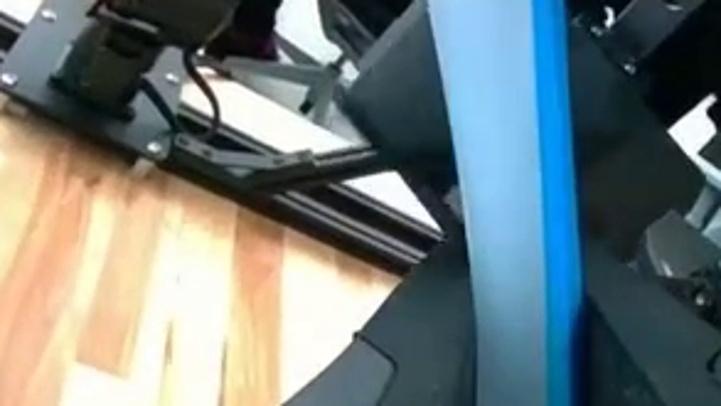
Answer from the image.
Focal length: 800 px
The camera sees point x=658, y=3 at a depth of 14.1 centimetres.
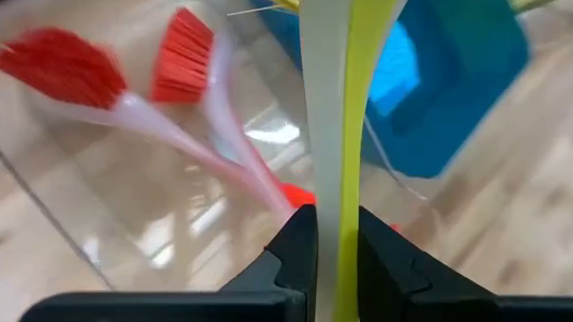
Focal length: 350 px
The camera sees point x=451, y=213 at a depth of 36.2 centimetres.
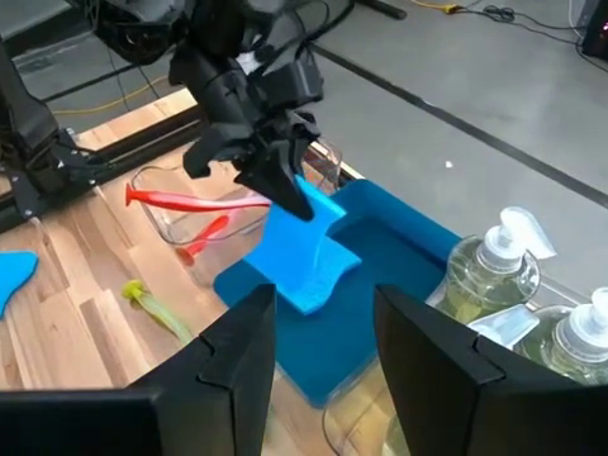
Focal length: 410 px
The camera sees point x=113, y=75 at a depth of 269.1 centimetres.
